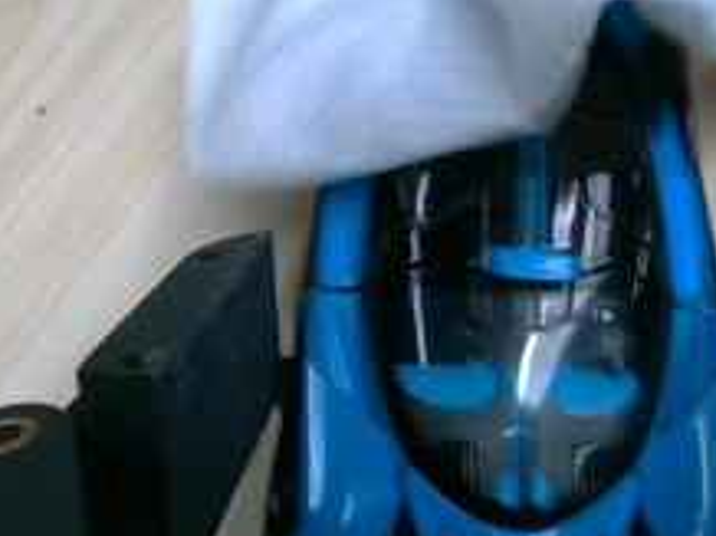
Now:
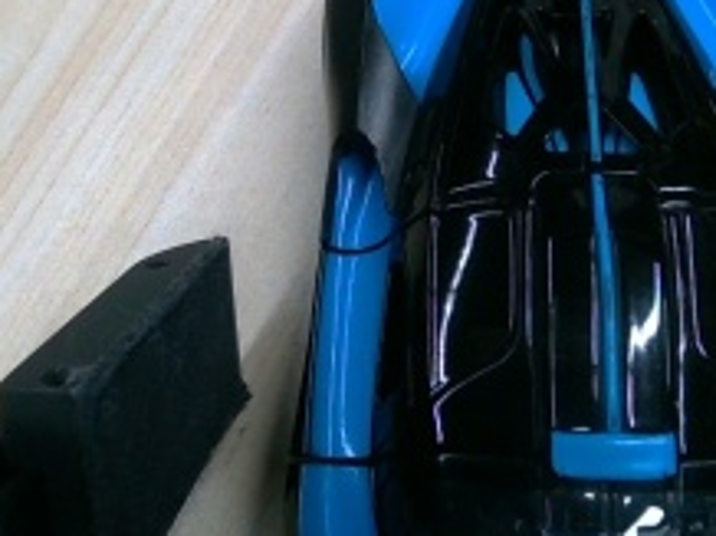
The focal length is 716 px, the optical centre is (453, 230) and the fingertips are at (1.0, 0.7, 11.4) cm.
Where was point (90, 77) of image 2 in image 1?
[130, 34]
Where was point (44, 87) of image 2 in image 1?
[92, 39]
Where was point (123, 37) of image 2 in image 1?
[158, 6]
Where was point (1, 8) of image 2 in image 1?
out of view
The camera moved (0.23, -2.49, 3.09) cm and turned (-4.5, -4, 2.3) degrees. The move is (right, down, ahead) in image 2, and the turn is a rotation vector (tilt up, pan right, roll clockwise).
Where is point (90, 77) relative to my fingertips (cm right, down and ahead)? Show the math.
Same point in image 1: (130, 34)
Lens distortion: small
Corrected for the turn = (130, 34) rotated by (4.5, 4, -2.3) degrees = (173, -9)
Parallax in y = -9 - 77 = -86 px
Pixels from centre = -9 - 230 = -239 px
Depth = (focal length * move down - pixels from centre * move ahead) / parallax = (716 * (-2.49) - (-239) * 3.09) / (-86) = (-1782.84 - (-738.51)) / (-86) = -1044.33 / (-86) = 12.1 cm
Right of the camera = (x - centre x) * depth / focal length = (90 - 453) * 12.1 / 716 = -6.1 cm
Down from the camera = (y - centre y) * depth / focal length = (77 - 230) * 12.1 / 716 = -2.6 cm
Offset = (right, down, depth) - fingertips = (-6.1, -2.6, 12.1) - (1.0, 0.7, 11.4) = (-7.1, -3.3, 0.7) cm
Between the fingers? no
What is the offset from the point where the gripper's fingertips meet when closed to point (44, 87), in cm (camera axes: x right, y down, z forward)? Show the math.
Same point in image 1: (92, 39)
Lens distortion: small
Corrected for the turn = (92, 39) rotated by (4.5, 4, -2.3) degrees = (137, -2)
Parallax in x = 137 - 44 = 93 px
Pixels from centre = 137 - 453 = -316 px
Depth = (focal length * move right - pixels from centre * move ahead) / parallax = (716 * 0.23 - (-316) * 3.09) / 93 = (164.68 - (-976.44)) / 93 = 1141.12 / 93 = 12.3 cm
Right of the camera = (x - centre x) * depth / focal length = (44 - 453) * 12.3 / 716 = -7.0 cm
Down from the camera = (y - centre y) * depth / focal length = (87 - 230) * 12.3 / 716 = -2.5 cm
Offset = (right, down, depth) - fingertips = (-7.0, -2.5, 12.3) - (1.0, 0.7, 11.4) = (-8.0, -3.2, 0.9) cm
Between the fingers? no
